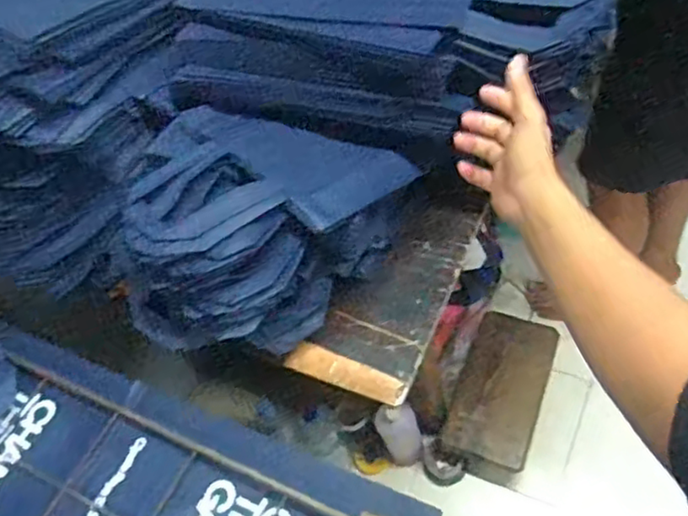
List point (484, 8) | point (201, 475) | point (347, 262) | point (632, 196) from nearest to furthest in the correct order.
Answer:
point (201, 475)
point (484, 8)
point (347, 262)
point (632, 196)

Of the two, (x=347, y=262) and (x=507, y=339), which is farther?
(x=507, y=339)

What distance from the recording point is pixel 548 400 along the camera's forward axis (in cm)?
132.2

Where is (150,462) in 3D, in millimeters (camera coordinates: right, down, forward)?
(-190, 201, 653)

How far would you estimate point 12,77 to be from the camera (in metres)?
0.731

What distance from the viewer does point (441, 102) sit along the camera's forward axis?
0.741m

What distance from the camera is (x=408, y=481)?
4.790 feet

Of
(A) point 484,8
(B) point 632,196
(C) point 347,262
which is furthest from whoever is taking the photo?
(B) point 632,196

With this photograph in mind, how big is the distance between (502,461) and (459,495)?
138 mm

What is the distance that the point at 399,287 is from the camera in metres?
0.829

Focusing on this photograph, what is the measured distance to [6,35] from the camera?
728 millimetres

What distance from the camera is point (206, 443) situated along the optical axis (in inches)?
25.28

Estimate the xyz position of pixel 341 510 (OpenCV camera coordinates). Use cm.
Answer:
(-0.2, 22.2, 57.7)

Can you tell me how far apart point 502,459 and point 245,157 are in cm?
95.3

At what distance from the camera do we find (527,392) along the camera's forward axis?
52.51 inches

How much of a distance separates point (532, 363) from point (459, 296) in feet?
0.666

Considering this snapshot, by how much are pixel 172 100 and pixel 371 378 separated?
1.375 feet

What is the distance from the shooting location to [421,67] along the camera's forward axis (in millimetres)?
733

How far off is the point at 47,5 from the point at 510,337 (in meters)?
0.986

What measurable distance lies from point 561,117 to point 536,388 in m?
0.710

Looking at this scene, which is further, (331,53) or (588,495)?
(588,495)

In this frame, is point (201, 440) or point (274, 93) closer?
point (201, 440)

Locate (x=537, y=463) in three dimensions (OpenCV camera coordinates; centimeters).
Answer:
(40.8, 43.2, 136.3)
